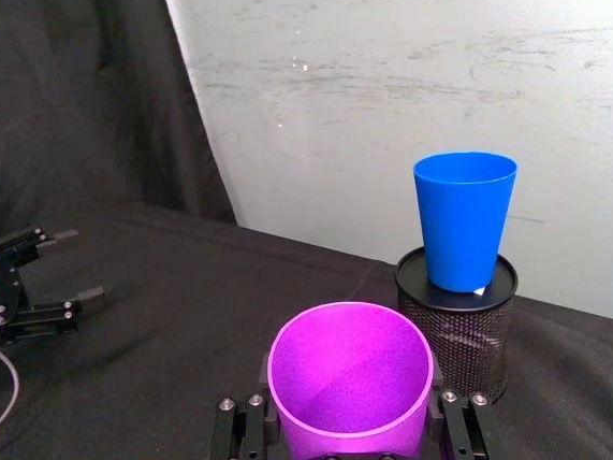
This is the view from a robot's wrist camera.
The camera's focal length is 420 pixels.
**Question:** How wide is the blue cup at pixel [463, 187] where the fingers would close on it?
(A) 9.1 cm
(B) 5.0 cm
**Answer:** B

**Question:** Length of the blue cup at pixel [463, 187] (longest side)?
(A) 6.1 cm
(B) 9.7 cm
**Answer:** B

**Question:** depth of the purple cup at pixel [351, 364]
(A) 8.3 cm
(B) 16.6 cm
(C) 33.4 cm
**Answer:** B

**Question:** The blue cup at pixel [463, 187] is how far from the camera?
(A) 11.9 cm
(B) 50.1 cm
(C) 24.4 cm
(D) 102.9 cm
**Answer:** C

